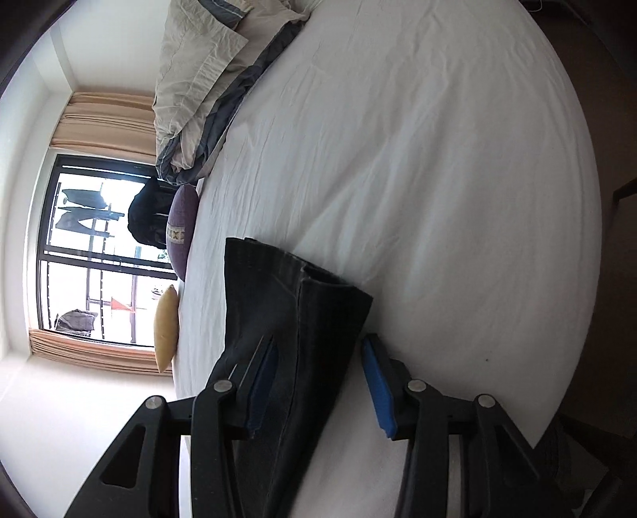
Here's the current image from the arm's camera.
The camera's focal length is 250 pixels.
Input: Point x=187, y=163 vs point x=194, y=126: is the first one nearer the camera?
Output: nope
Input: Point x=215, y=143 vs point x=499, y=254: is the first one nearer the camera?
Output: nope
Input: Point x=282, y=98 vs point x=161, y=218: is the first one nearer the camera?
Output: yep
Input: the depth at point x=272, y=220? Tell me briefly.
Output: Its depth is about 24.1 centimetres.
